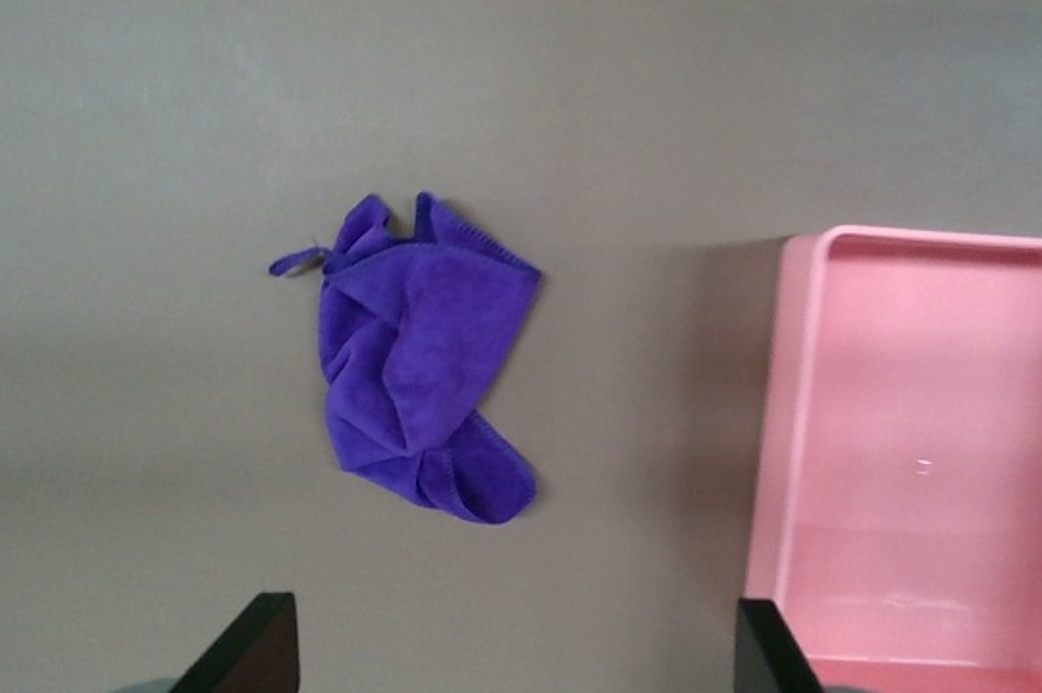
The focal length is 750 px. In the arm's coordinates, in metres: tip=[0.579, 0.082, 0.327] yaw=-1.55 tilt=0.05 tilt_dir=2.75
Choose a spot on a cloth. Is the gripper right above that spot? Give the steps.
Cloth: pixel (424, 310)
Spot straight below the gripper: (562, 348)
Offset right in the image ≈ -0.082 m
Offset up in the image ≈ 0.031 m
Image right, in the arm's axes = (cos(yaw), sin(yaw)) = (cos(-1.55), sin(-1.55)) = (0.021, -1.000)
Image up, in the arm's axes = (-sin(yaw), cos(yaw)) = (1.000, 0.021)
Move = offset right × image right + offset up × image up = -0.082 × (0.021, -1.000) + 0.031 × (1.000, 0.021) = (0.029, 0.083) m
Goal = tip + move = (0.579, 0.082) + (0.029, 0.083) = (0.608, 0.165) m
Distance to move = √(0.029² + 0.083²) = 0.088 m
Lined up (within 0.02 m)? 0.088 ≥ 0.02, so no
